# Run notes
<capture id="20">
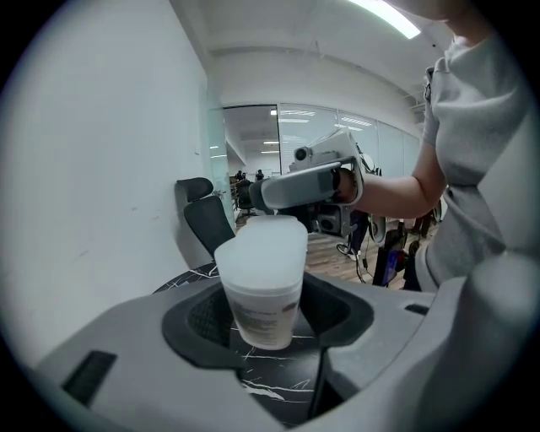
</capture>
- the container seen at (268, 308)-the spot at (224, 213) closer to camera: container seen at (268, 308)
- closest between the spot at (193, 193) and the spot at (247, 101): spot at (193, 193)
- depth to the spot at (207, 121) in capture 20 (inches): 48.6
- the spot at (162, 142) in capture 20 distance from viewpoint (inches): 22.0
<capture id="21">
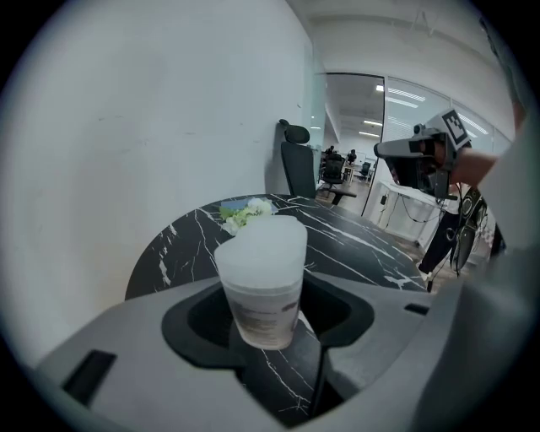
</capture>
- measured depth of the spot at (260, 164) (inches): 31.0
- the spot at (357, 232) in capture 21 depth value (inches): 15.7
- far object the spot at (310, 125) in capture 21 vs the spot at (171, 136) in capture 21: spot at (310, 125) in capture 21
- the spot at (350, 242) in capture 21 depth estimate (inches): 13.7
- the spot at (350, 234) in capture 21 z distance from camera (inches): 15.1
